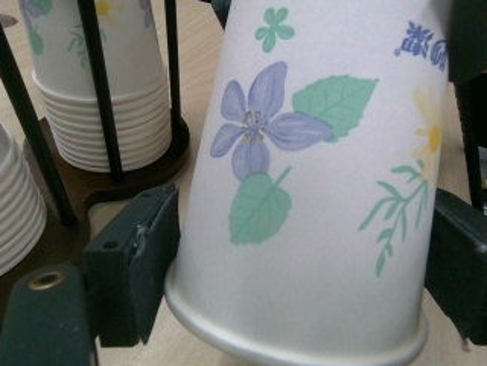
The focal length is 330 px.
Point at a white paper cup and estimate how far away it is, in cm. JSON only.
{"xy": [296, 278], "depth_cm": 5.4}
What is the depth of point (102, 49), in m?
0.149
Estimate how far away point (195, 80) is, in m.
0.331
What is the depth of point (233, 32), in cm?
6.7
